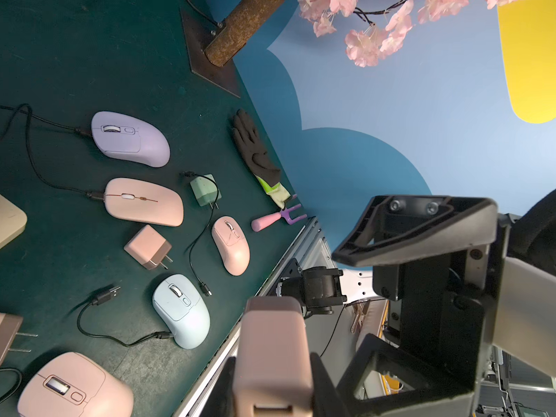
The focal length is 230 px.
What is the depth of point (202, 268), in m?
0.40
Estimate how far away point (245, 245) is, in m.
0.45
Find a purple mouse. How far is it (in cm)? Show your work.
Location: (130, 139)
Opposite edges: (126, 160), (135, 117)
Apparent span = √((135 − 126)² + (160 − 117)²) = 44 px
Physical span ≈ 6.1 cm
Depth = focal length × physical span ÷ apparent span = 230 × 6.1 ÷ 44 = 31.9 cm
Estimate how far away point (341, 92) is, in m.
0.59
